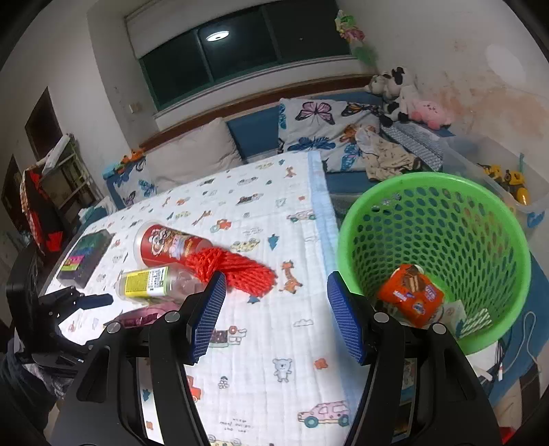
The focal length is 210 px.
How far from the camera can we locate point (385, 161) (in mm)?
882

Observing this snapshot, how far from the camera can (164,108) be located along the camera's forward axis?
1769mm

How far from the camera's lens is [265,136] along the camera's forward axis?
120.9 centimetres

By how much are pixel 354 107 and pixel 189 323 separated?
1.270m

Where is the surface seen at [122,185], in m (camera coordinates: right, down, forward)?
(-1.166, -0.276, 1.275)

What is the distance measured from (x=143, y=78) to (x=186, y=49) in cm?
55.3

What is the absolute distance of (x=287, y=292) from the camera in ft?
0.802

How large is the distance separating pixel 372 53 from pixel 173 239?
1.807 meters

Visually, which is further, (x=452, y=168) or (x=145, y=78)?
(x=145, y=78)

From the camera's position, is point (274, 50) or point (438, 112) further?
point (274, 50)

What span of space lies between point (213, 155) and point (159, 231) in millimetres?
960

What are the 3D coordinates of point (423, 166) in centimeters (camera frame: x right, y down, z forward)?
(68.2, -25.6, 78.1)

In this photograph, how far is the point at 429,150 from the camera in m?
0.711

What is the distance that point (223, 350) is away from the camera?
0.661 feet

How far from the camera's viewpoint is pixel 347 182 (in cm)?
93.7

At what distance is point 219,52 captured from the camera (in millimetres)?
1496

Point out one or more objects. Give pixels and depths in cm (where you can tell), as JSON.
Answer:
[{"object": "green basket", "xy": [446, 220], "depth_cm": 27.6}, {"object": "orange wrapper", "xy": [412, 295], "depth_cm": 27.1}, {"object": "net", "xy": [233, 271]}]

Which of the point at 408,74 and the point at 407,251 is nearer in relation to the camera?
the point at 407,251
